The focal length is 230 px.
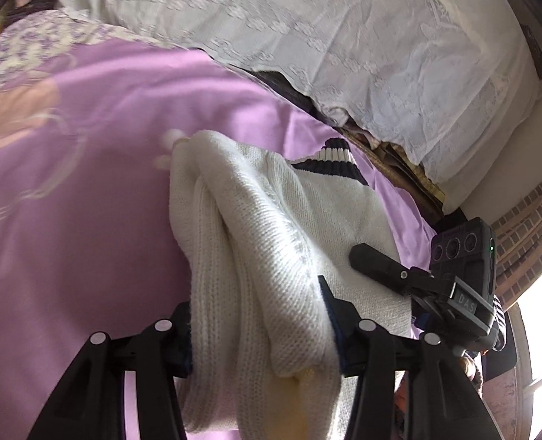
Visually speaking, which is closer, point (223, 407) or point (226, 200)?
point (223, 407)

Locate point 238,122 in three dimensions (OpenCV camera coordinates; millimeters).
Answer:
(-49, -150, 324)

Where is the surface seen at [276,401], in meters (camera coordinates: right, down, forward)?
(0.003, 0.071, 0.069)

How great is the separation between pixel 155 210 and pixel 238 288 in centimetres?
13.2

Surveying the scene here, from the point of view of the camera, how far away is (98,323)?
4.34 inches

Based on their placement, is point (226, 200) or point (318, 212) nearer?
point (226, 200)

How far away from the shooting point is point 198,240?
3.90 inches

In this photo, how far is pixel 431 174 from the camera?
707mm

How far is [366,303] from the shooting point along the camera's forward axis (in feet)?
0.42

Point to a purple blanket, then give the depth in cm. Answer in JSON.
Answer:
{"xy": [82, 205], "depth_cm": 14.2}

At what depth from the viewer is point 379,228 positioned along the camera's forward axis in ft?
0.55

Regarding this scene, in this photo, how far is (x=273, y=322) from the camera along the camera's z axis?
0.259 ft

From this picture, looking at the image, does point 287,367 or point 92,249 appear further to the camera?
point 92,249

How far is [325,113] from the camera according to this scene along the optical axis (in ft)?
2.09

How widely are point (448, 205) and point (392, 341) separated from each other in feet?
3.53

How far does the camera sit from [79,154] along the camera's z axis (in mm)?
157

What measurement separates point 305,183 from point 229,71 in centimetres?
35.8

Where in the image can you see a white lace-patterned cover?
[342, 49]

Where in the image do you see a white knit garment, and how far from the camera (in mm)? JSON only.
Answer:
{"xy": [252, 242], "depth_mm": 93}

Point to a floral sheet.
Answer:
(15,49)
